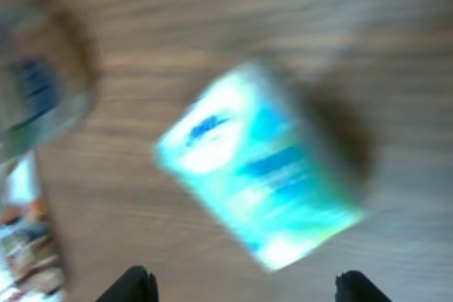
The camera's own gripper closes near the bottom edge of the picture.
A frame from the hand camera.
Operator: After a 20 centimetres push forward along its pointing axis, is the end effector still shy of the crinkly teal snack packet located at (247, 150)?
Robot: no
